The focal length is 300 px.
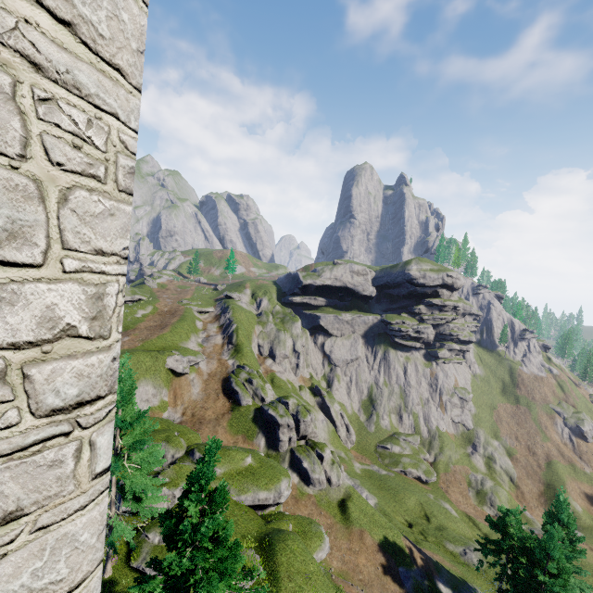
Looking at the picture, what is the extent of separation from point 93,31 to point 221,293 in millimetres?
78633

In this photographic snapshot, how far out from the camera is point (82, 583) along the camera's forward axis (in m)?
2.98

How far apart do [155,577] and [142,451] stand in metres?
6.60

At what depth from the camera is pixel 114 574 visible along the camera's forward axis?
1756 centimetres

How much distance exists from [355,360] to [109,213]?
74482 millimetres

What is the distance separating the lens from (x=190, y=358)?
146 ft

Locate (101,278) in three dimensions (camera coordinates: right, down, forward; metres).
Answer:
(-1.83, -0.17, 2.78)

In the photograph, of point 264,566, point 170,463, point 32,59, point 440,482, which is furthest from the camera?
point 440,482

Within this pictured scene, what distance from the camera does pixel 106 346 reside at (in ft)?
9.61

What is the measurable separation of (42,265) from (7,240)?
269 millimetres

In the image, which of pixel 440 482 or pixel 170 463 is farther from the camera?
pixel 440 482

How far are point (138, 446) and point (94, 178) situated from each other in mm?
18504

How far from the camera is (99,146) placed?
2.64 meters

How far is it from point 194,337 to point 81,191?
55487 millimetres

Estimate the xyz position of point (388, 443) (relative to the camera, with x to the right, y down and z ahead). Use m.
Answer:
(19.19, 30.57, 61.72)

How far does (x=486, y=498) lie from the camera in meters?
55.5

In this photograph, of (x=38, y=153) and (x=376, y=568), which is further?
(x=376, y=568)

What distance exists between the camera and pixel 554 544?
24.1m

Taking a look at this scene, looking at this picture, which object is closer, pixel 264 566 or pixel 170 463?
pixel 264 566

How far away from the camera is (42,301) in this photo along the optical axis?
2430mm

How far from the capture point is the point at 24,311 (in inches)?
92.3

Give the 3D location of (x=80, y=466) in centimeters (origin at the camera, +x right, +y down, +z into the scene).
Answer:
(-206, 162, 282)

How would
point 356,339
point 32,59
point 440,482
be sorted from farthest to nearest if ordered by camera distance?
point 356,339, point 440,482, point 32,59
